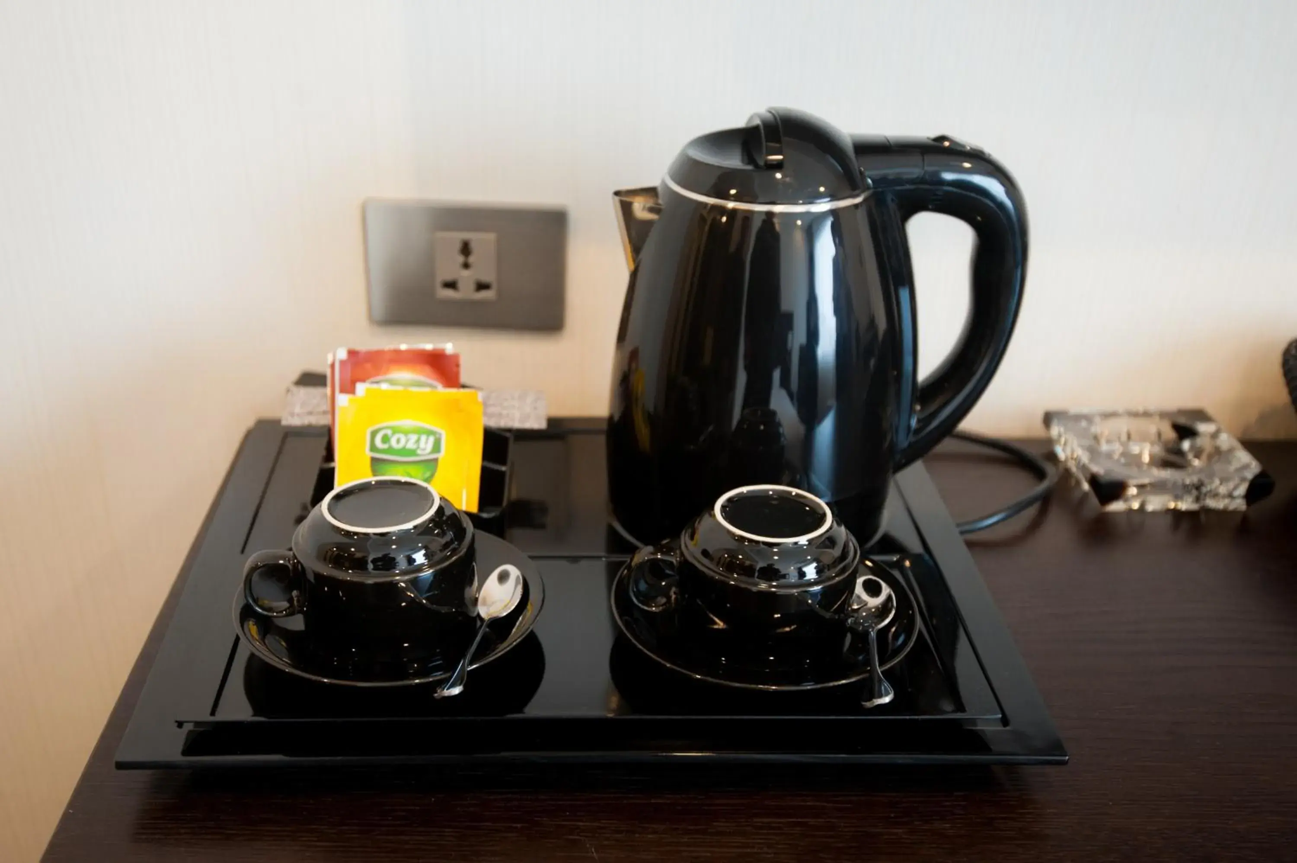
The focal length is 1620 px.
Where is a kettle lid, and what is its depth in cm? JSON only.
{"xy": [769, 162], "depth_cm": 74.0}
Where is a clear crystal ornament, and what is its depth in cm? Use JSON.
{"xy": [1156, 458], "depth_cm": 95.2}
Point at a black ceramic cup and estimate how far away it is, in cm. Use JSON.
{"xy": [374, 567], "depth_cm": 69.0}
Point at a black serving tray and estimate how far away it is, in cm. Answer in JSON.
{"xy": [571, 648], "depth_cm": 74.5}
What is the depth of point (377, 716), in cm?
69.4
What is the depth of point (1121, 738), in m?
0.728
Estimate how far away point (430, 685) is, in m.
0.713
